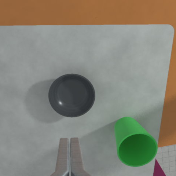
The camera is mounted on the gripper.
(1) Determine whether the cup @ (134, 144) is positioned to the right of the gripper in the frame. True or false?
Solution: true
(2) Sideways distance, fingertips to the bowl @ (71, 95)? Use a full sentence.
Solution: The TCP must translate sideways to align with the bowl @ (71, 95), by 0.7 cm right.
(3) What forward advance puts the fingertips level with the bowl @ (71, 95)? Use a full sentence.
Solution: The forward distance from the fingertips along the gripper's axis to the bowl @ (71, 95) is 28.1 cm.
